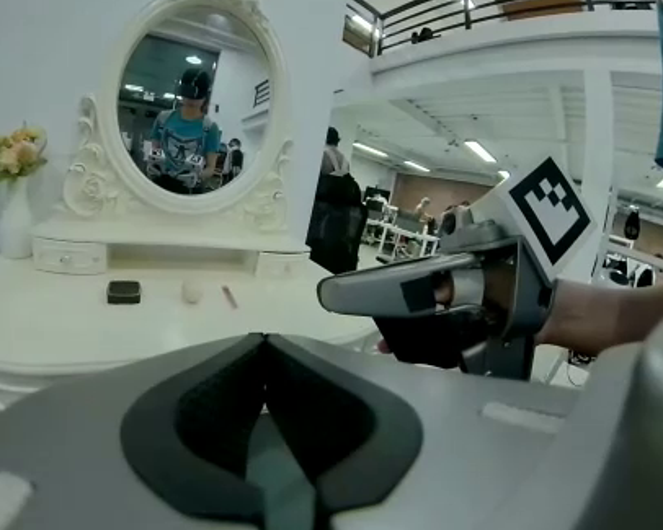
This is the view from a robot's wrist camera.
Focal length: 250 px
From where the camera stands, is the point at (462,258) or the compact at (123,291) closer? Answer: the point at (462,258)
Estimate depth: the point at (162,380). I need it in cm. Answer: 6.2cm
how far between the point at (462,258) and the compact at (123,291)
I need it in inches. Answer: 20.4in
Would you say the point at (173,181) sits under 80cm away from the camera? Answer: yes
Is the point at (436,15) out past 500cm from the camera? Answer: no
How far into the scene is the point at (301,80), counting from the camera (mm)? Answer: 665mm
